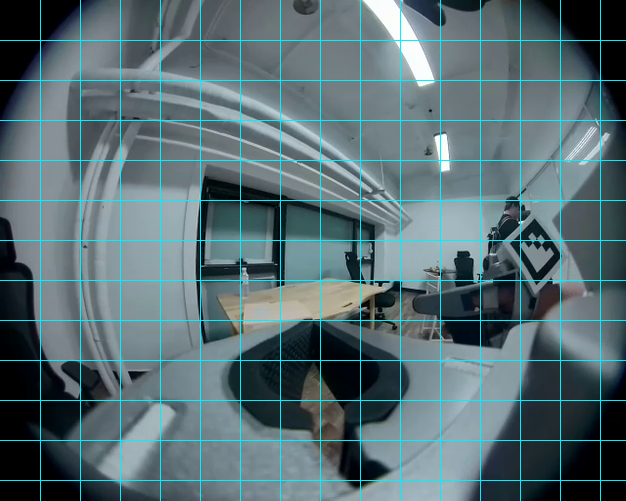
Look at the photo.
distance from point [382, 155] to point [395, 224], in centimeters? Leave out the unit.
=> 208
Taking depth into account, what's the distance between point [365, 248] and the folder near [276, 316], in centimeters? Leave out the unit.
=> 311
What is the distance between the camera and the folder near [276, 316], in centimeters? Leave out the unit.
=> 66
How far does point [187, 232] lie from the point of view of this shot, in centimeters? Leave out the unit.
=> 91
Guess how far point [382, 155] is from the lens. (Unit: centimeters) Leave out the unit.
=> 286
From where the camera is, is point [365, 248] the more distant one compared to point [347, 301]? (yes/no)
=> Yes
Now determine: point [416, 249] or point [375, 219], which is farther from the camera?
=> point [416, 249]
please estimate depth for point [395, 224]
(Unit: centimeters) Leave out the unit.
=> 409
